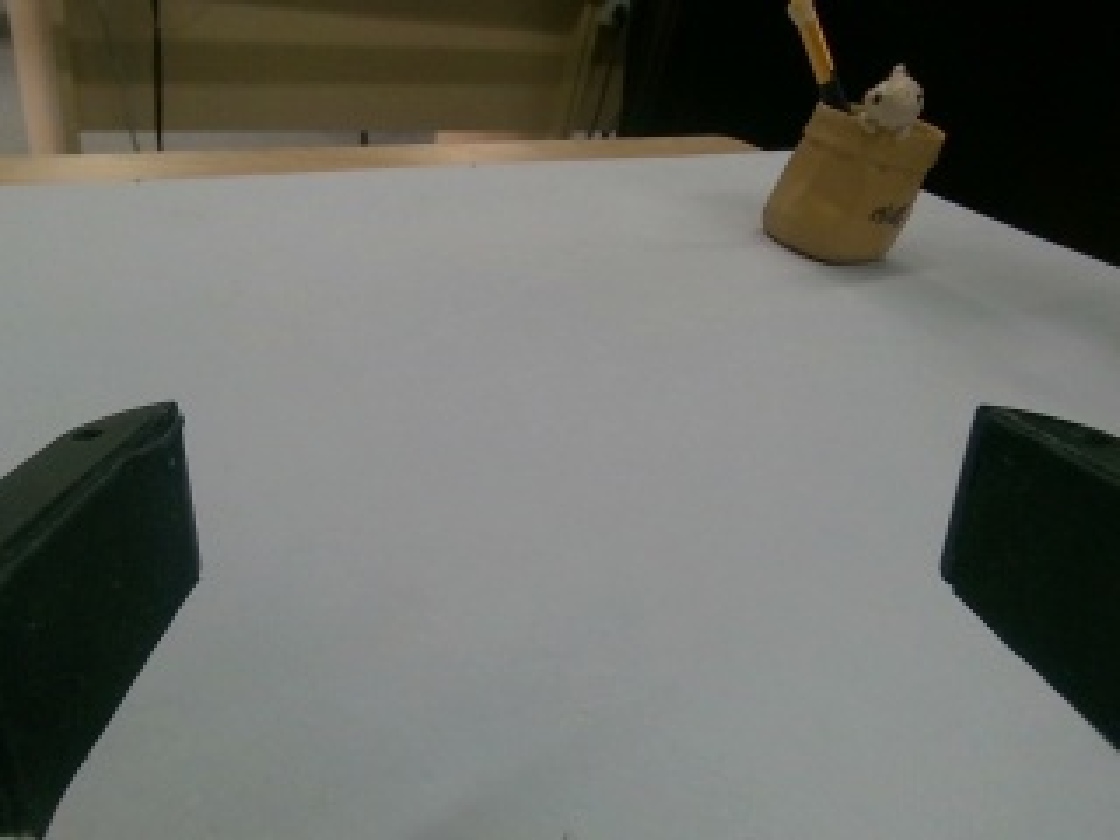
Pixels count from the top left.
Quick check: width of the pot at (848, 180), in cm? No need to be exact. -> Around 8 cm across.
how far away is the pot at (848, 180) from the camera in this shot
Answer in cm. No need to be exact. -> Maybe 42 cm.
